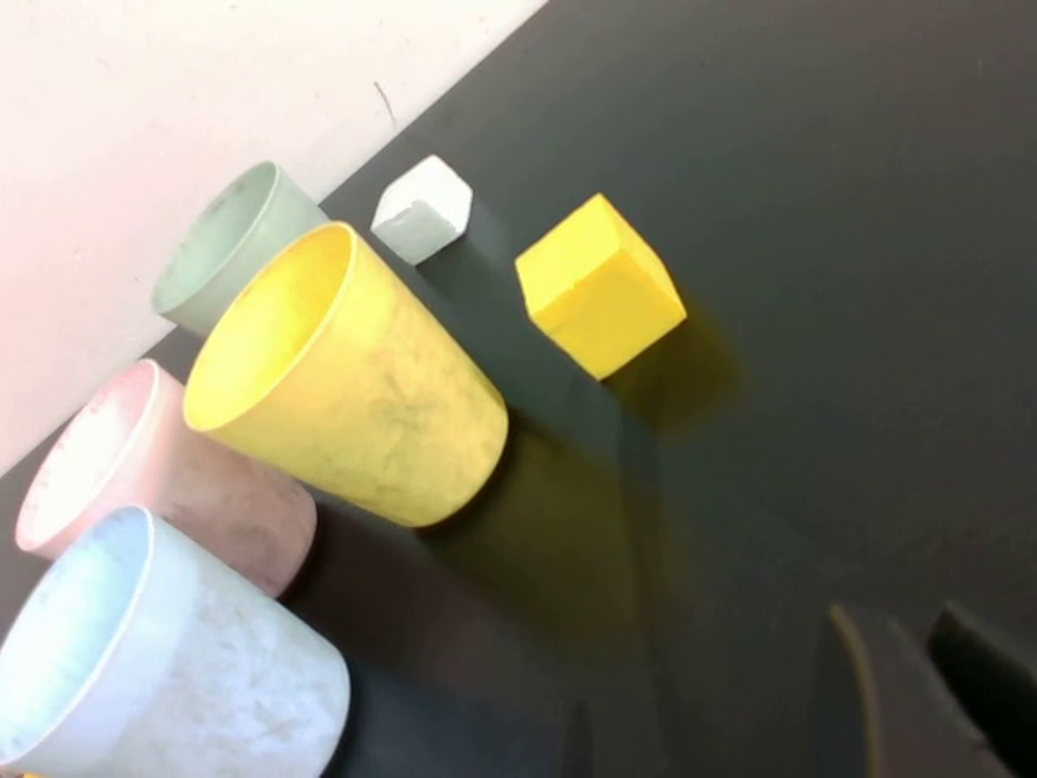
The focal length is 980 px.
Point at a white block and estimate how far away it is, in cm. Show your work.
Location: (423, 211)
Endpoints: (389, 246), (458, 177)
Size in the image = √((458 - 389)² + (246 - 177)²) = 98 px
True size ≈ 4.6 cm
Depth = focal length × true size / size in the image = 980 × 4.6 / 98 = 46.0 cm
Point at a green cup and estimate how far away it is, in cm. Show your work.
Location: (203, 292)
Endpoints: (161, 315), (297, 184)
Size in the image = √((297 - 161)² + (315 - 184)²) = 189 px
True size ≈ 7.5 cm
Depth = focal length × true size / size in the image = 980 × 7.5 / 189 = 38.9 cm
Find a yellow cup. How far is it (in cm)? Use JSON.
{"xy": [329, 376], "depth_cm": 27.8}
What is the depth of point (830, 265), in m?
0.278
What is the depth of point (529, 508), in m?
0.306
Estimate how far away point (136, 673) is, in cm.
25.3
